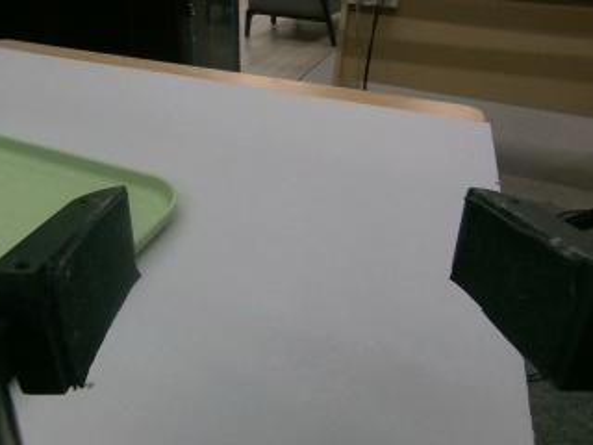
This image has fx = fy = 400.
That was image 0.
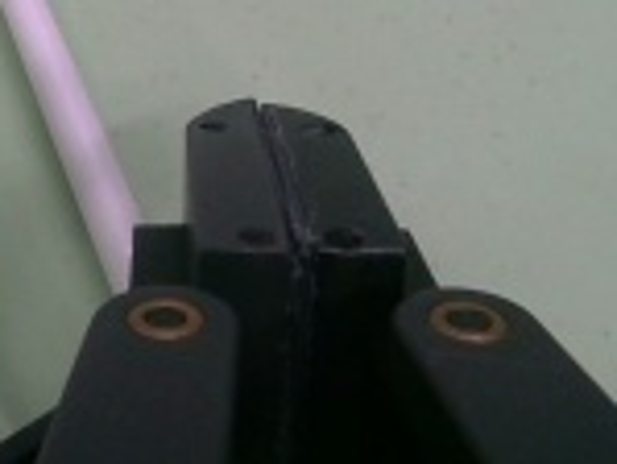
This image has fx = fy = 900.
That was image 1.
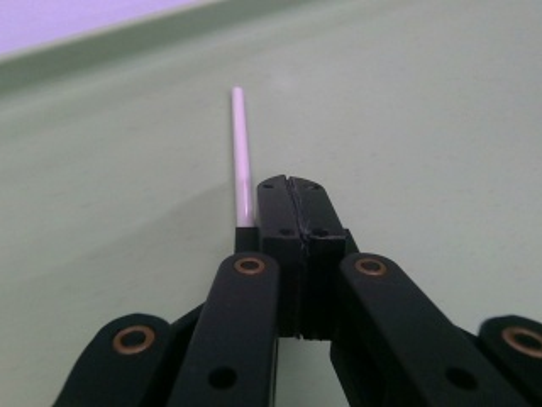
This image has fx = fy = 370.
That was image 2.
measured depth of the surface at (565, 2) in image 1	144 mm
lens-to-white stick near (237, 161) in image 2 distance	117 mm
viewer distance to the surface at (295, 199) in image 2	93 mm
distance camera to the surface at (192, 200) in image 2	109 mm
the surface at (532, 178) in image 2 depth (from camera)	143 mm
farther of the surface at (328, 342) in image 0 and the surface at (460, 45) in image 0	the surface at (460, 45) in image 0
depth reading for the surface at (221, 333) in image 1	71 mm
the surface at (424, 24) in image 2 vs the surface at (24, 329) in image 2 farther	the surface at (424, 24) in image 2
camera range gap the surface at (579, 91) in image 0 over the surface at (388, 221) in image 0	1198 mm
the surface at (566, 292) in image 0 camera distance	76 mm
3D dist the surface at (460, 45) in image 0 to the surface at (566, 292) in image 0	1644 mm
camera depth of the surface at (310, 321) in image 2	81 mm
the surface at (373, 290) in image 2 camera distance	67 mm
